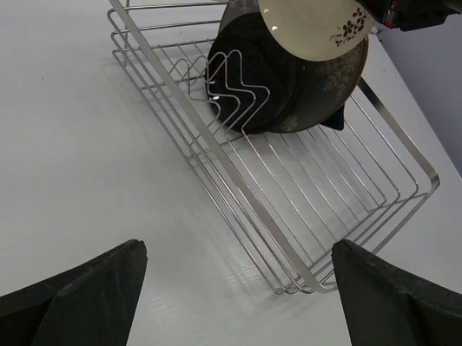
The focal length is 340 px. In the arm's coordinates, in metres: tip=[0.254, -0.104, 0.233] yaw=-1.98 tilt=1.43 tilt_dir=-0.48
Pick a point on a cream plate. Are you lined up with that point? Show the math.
Cream plate: pixel (318, 26)
Going straight down, the gripper lands at: (143, 328)
Offset right in the image ≈ 0.098 m
Offset up in the image ≈ 0.271 m
Image right, in the arm's axes = (cos(yaw), sin(yaw)) = (cos(-1.98), sin(-1.98)) = (-0.398, -0.917)
Image up, in the arm's axes = (-sin(yaw), cos(yaw)) = (0.917, -0.398)
Move = offset right × image right + offset up × image up = 0.098 × (-0.398, -0.917) + 0.271 × (0.917, -0.398) = (0.210, -0.198) m
Goal = tip + move = (0.254, -0.104) + (0.210, -0.198) = (0.464, -0.302) m
Distance to move = √(0.210² + (-0.198)²) = 0.289 m
Lined up (within 0.02 m)? 0.289 ≥ 0.02, so no
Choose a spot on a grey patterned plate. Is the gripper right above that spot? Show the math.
Grey patterned plate: pixel (332, 79)
Going straight down, the gripper lands at: (143, 328)
Offset right in the image ≈ 0.159 m
Offset up in the image ≈ 0.282 m
Image right, in the arm's axes = (cos(yaw), sin(yaw)) = (cos(-1.98), sin(-1.98)) = (-0.398, -0.917)
Image up, in the arm's axes = (-sin(yaw), cos(yaw)) = (0.917, -0.398)
Move = offset right × image right + offset up × image up = 0.159 × (-0.398, -0.917) + 0.282 × (0.917, -0.398) = (0.195, -0.258) m
Goal = tip + move = (0.254, -0.104) + (0.195, -0.258) = (0.449, -0.362) m
Distance to move = √(0.195² + (-0.258)²) = 0.323 m
Lined up (within 0.02 m)? 0.323 ≥ 0.02, so no
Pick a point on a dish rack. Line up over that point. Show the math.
Dish rack: pixel (291, 193)
Going straight down, the gripper lands at: (143, 328)
Offset right in the image ≈ 0.178 m
Offset up in the image ≈ 0.196 m
Image right, in the arm's axes = (cos(yaw), sin(yaw)) = (cos(-1.98), sin(-1.98)) = (-0.398, -0.917)
Image up, in the arm's axes = (-sin(yaw), cos(yaw)) = (0.917, -0.398)
Move = offset right × image right + offset up × image up = 0.178 × (-0.398, -0.917) + 0.196 × (0.917, -0.398) = (0.109, -0.241) m
Goal = tip + move = (0.254, -0.104) + (0.109, -0.241) = (0.363, -0.345) m
Distance to move = √(0.109² + (-0.241)²) = 0.265 m
Lined up already (within 0.02 m)? 0.265 ≥ 0.02, so no
